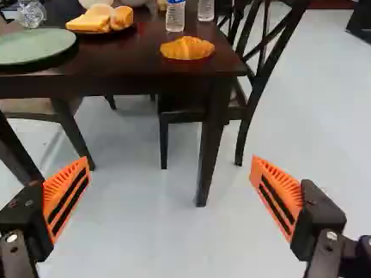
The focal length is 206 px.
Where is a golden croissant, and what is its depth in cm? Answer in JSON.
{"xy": [188, 48], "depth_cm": 51.3}
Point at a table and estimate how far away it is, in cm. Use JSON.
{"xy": [118, 74], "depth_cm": 48.9}
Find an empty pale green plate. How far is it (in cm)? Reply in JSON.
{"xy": [26, 46], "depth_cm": 59.0}
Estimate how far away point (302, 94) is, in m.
1.627
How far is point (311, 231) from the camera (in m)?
0.109
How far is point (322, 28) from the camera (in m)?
2.851
